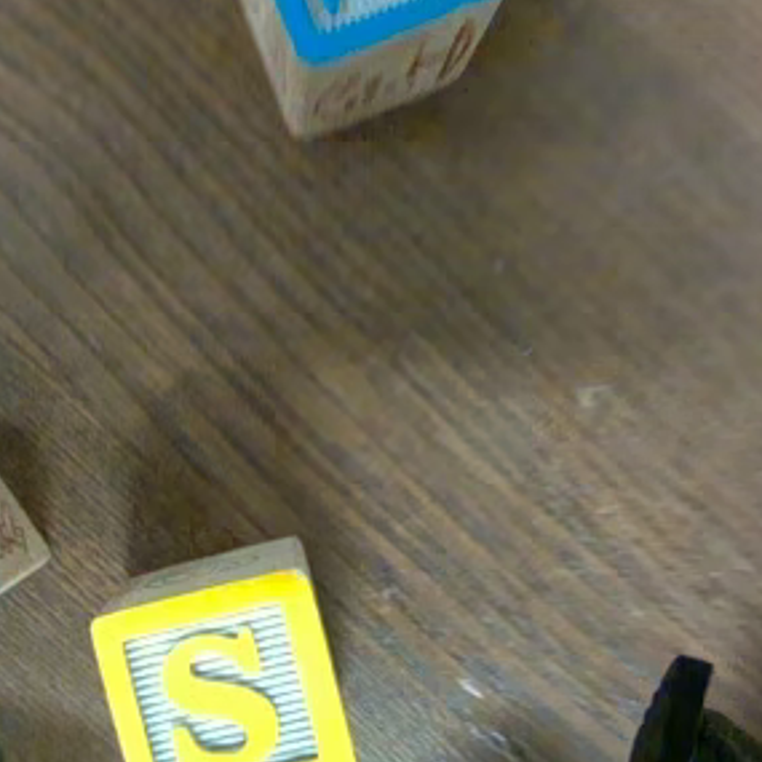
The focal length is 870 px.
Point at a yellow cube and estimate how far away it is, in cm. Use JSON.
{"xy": [212, 648], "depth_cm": 12.0}
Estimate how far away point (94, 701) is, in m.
0.151
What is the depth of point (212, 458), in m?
0.148
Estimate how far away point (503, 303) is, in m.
0.149
